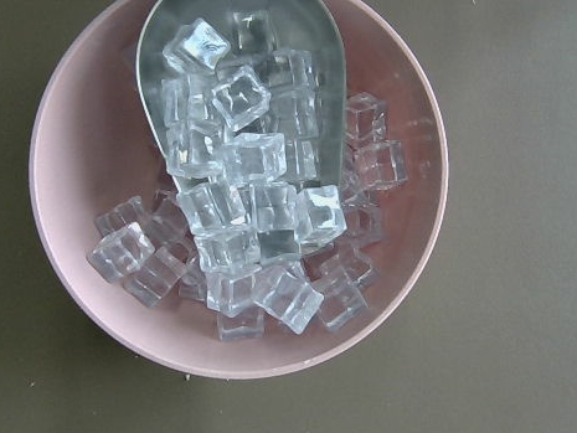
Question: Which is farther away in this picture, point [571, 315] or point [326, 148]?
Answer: Point [571, 315].

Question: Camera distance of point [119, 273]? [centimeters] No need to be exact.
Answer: Roughly 30 centimetres.

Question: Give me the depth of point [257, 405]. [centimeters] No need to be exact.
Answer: Roughly 36 centimetres.

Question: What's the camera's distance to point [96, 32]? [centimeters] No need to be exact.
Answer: Roughly 28 centimetres.

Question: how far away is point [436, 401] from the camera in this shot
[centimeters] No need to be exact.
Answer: Roughly 37 centimetres.

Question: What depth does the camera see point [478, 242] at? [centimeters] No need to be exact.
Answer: Roughly 37 centimetres.

